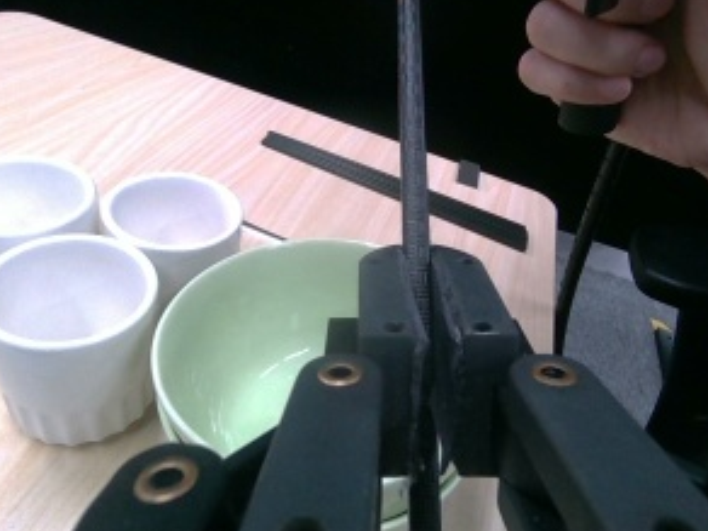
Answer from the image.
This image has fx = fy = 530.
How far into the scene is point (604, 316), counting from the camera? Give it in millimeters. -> 1489 millimeters
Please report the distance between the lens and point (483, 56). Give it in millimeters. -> 992 millimeters
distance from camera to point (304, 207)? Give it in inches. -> 15.6 inches
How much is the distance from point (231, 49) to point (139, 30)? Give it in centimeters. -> 25.0 centimeters
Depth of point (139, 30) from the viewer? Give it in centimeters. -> 124.3 centimeters
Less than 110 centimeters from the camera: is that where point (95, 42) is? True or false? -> True
